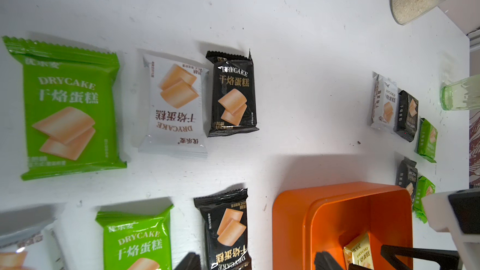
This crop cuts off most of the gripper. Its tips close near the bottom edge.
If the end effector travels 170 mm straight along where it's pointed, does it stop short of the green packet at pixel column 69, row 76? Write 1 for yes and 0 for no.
0
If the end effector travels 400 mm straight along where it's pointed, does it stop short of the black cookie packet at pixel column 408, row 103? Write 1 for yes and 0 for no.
0
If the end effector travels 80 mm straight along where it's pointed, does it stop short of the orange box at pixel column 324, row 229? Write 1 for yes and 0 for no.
1
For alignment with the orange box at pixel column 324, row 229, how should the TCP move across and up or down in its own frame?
In the gripper frame, pointing the fingers straight at the orange box at pixel column 324, row 229 calls for a shift of 8.8 cm to the right and 10.7 cm down.
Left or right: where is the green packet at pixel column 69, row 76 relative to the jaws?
Left.
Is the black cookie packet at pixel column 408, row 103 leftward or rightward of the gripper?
Looks like right.
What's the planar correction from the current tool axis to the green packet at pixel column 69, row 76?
You'd move 12.7 cm to the left and 7.7 cm up.
